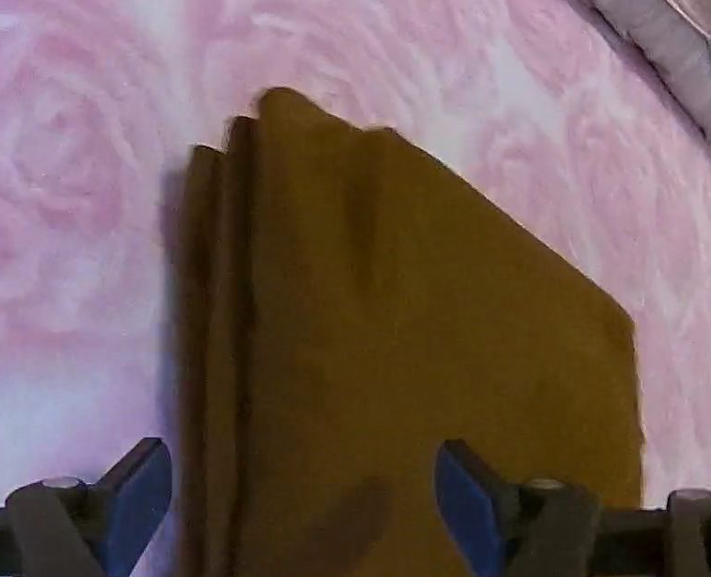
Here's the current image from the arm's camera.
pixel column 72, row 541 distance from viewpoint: 78 mm
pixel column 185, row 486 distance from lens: 182 mm
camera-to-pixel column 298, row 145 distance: 197 mm
